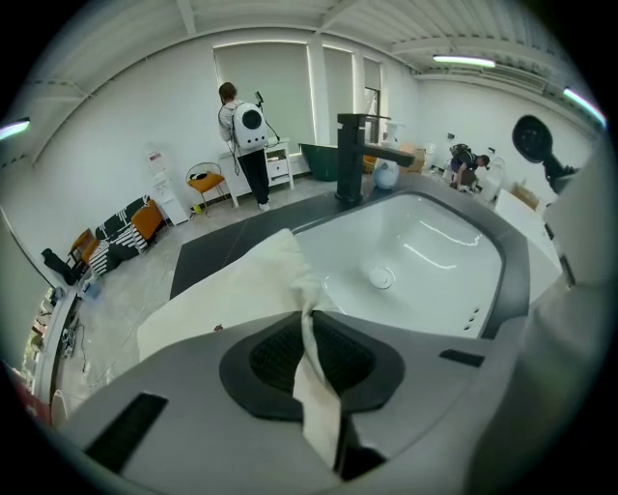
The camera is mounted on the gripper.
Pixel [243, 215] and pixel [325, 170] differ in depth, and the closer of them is pixel [243, 215].
